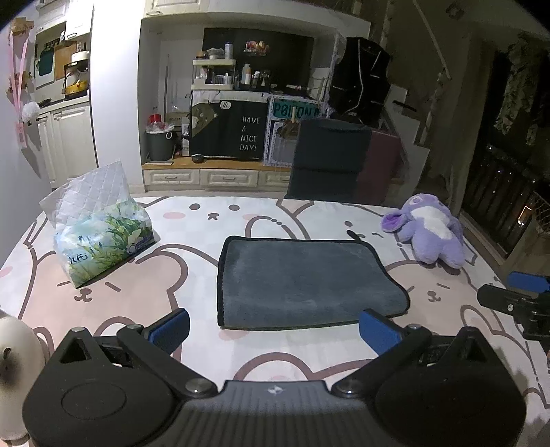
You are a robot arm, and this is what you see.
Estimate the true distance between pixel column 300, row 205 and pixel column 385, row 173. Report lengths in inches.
roughly 65.8in

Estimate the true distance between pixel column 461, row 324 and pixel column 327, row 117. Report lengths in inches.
roughly 72.4in

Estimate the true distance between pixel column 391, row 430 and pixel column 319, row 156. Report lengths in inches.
roughly 49.5in

